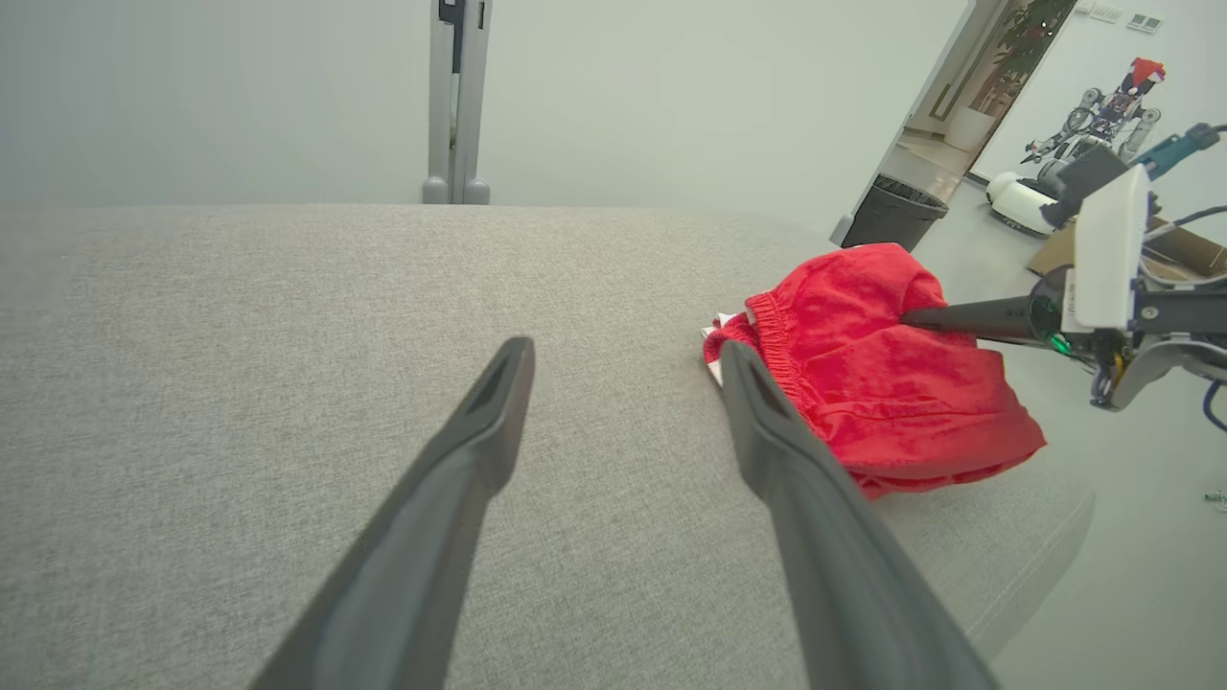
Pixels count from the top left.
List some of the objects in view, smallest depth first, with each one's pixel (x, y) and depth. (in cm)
black trash bin: [892, 210], 122.2 cm
green potted plant: [1028, 31], 344.5 cm
white plant pot: [968, 128], 384.4 cm

